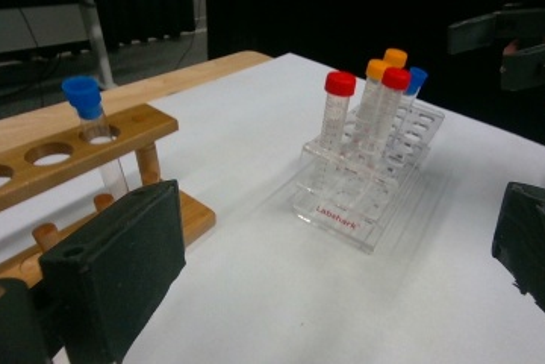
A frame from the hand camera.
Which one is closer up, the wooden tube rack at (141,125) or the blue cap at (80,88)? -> blue cap
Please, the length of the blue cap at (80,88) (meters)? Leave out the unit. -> 0.024
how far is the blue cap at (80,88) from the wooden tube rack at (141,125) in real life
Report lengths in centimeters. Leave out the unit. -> 4.7
